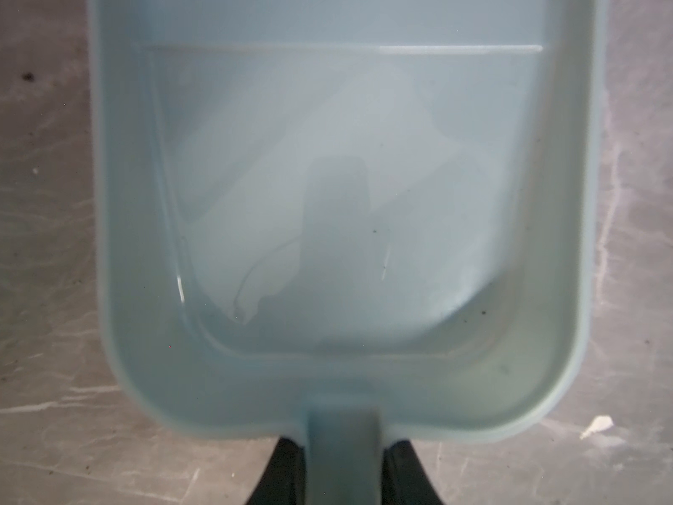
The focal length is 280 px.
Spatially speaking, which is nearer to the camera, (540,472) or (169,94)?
(169,94)

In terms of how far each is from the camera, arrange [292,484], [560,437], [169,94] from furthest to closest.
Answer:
[560,437] → [169,94] → [292,484]

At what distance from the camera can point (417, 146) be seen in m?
0.087

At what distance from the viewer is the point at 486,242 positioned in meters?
0.092

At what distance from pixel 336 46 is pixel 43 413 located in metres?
0.177

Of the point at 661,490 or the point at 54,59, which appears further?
the point at 661,490

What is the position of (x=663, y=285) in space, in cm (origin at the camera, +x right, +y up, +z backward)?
(11.5, -1.1, -9.6)

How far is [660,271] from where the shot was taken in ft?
0.313

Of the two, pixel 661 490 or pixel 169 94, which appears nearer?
pixel 169 94

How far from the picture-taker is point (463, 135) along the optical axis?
0.281 feet

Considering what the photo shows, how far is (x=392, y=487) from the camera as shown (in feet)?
0.212

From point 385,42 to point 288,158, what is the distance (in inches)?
1.67

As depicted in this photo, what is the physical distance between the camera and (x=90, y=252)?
0.104 meters

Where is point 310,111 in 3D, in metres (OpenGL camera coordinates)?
(-0.008, 0.041, -0.087)

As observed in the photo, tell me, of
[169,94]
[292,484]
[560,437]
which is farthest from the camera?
[560,437]

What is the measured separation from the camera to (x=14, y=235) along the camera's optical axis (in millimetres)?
104

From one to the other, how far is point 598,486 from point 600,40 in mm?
160

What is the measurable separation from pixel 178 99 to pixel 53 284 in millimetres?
82

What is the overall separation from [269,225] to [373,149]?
41 millimetres

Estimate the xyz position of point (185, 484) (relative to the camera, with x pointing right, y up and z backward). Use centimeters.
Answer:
(-6.7, -9.7, -13.0)

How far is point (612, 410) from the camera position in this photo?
110 millimetres

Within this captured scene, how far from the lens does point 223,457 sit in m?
0.125

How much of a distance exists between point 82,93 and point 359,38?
8.8cm
